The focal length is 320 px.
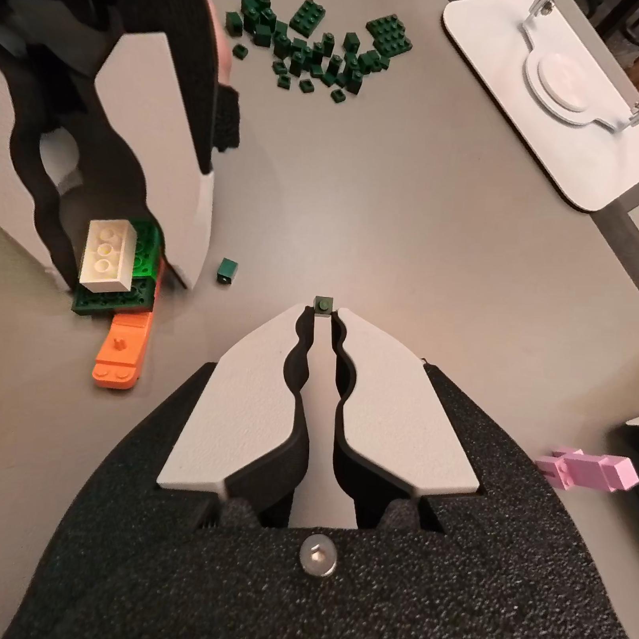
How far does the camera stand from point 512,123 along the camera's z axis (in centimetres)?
28.6

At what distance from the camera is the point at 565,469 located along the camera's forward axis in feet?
0.595

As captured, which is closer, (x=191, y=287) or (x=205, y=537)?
(x=205, y=537)

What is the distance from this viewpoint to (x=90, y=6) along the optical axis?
0.328 feet

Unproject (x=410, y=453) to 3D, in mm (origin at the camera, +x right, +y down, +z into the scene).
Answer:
(20, 30, 68)

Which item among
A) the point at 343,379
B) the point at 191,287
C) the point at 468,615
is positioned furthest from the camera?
the point at 191,287

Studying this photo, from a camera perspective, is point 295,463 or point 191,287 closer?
point 295,463

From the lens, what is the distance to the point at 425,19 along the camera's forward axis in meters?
0.292

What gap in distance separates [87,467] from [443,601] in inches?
5.99

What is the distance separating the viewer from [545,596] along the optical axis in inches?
1.80

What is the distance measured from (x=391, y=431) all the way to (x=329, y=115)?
23.0cm

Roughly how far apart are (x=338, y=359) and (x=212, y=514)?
54 millimetres

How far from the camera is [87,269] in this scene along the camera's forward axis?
0.139m

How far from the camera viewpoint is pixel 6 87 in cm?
10.5

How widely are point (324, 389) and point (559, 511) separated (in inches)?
4.87

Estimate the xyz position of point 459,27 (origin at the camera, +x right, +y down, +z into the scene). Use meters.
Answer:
(0.123, -0.253, 0.295)

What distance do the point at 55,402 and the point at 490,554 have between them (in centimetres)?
17.0

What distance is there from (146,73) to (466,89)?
0.274m

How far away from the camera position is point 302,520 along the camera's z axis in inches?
5.96

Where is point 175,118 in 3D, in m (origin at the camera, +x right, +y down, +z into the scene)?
(-0.050, -0.069, 0.116)

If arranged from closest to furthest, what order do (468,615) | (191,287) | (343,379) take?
1. (468,615)
2. (343,379)
3. (191,287)

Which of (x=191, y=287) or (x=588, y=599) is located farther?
(x=191, y=287)

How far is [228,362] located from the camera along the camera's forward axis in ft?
0.308
